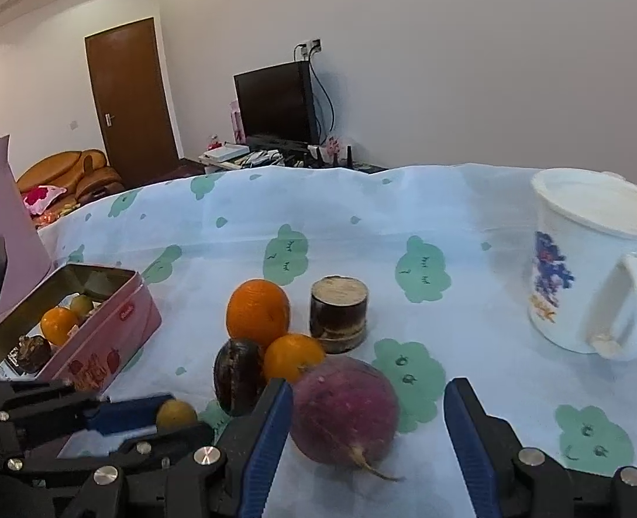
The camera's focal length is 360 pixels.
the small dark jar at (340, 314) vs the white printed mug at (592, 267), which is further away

small dark jar

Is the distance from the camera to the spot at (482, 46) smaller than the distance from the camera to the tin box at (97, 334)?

no

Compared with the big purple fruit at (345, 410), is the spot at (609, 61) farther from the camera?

yes

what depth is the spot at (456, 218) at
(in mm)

287

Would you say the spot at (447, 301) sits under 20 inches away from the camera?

yes

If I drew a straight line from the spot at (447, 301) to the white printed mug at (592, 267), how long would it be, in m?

0.11

